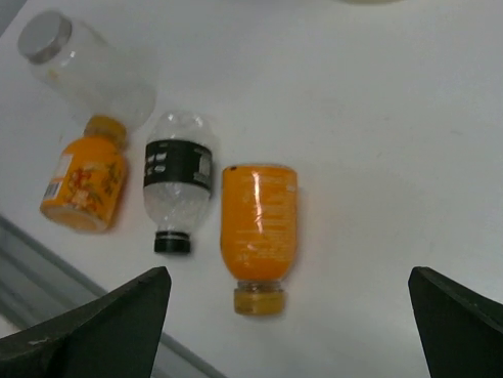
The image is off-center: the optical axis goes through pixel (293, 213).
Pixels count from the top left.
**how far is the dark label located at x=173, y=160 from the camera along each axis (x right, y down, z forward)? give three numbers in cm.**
(-10.8, -4.8, 36.2)

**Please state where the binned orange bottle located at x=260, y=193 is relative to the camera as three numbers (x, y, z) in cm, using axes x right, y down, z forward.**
(-2.5, -1.6, 30.7)

